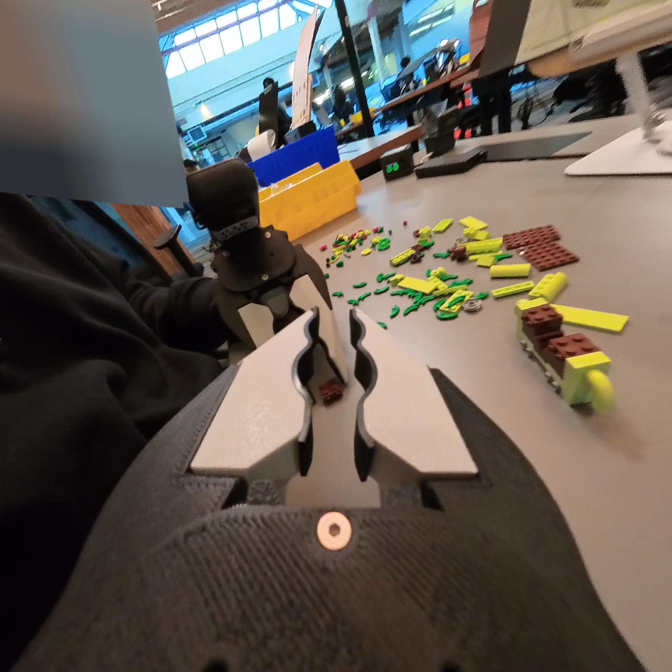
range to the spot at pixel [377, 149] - 35 inches
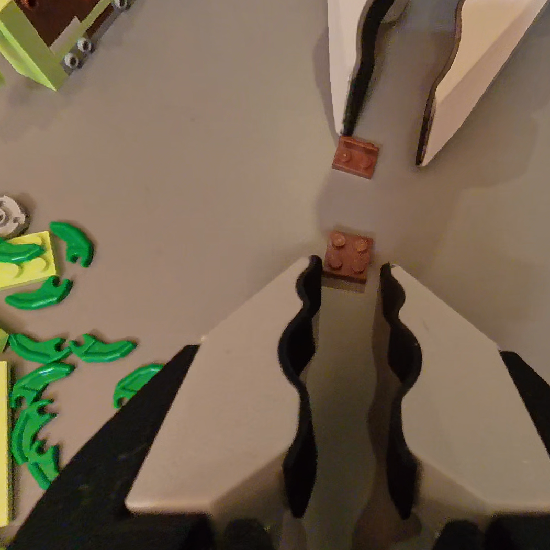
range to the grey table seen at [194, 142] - 7 inches
